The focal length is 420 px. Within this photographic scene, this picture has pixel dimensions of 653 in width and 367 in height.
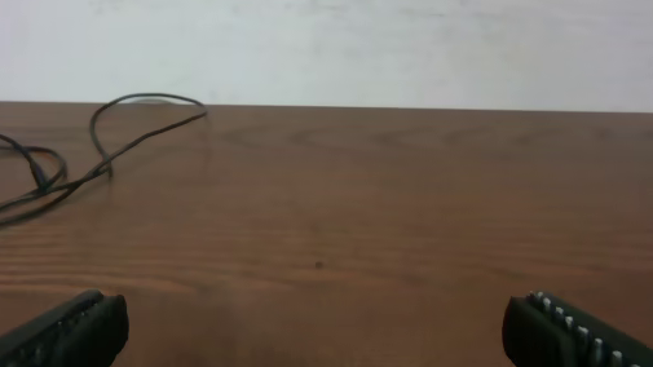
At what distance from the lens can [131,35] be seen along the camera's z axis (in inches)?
21.15

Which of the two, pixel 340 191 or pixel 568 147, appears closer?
pixel 340 191

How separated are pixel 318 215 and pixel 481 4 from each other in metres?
0.392

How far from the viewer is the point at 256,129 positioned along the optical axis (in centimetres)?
54.2

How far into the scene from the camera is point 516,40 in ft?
1.989

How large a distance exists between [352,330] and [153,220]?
0.670 ft

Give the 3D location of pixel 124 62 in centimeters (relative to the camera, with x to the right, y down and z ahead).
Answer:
(-27.3, -16.3, 55.4)

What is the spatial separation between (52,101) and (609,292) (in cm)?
68.2

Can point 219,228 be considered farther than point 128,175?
No

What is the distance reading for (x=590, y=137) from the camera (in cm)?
60.4

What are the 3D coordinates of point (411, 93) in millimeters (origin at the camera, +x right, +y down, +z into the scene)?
(128, -136, 631)

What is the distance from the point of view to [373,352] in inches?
11.23

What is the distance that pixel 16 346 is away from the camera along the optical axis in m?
0.067

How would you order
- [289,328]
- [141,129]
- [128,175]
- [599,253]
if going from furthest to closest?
[141,129], [128,175], [599,253], [289,328]

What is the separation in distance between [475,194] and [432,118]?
0.639 feet

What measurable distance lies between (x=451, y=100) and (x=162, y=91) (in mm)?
429

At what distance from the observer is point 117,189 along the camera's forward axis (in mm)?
413

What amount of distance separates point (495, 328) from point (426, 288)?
0.185 feet

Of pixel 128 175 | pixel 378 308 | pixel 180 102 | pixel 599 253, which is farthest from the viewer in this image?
pixel 180 102

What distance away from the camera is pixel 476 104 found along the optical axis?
0.653m

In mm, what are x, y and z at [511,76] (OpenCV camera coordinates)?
(281, -162, 636)

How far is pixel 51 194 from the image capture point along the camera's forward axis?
397 millimetres

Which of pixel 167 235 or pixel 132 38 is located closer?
pixel 167 235
